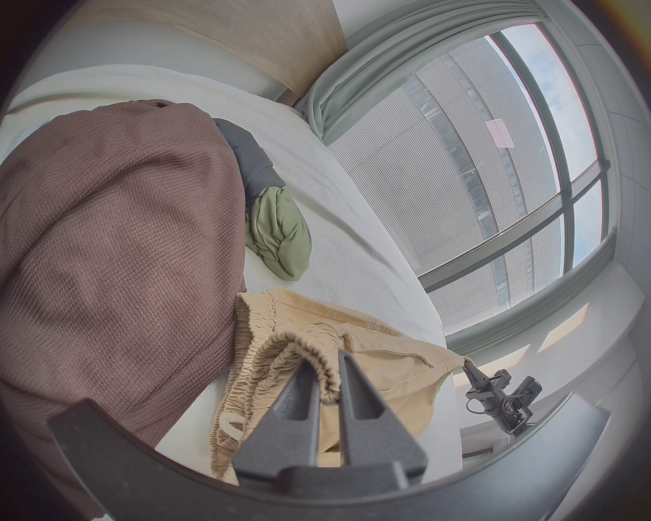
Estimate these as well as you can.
depth from camera for the surface at (444, 151)
[A] 88 centimeters [B] 49 centimeters
Answer: A
How far is the surface at (313, 113) from where the picture was taken?
[A] 78 centimeters [B] 44 centimeters
Answer: A
Depth of the surface at (437, 122) minus depth of the surface at (185, 256)?
[A] 49 centimeters [B] 97 centimeters [C] 69 centimeters
Answer: C
Say which is more distant from the camera: the surface at (364, 170) or the surface at (372, 291).
[A] the surface at (372, 291) [B] the surface at (364, 170)
Answer: B
